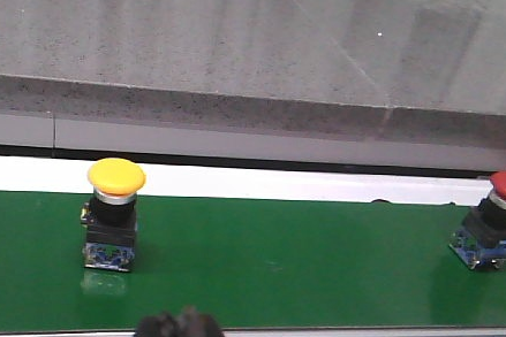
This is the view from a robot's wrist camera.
Judging by the image, how wide do you think the yellow button is? Roughly is fine.
=> About 4 centimetres.
depth of the yellow button
Roughly is fine.
=> About 37 centimetres.
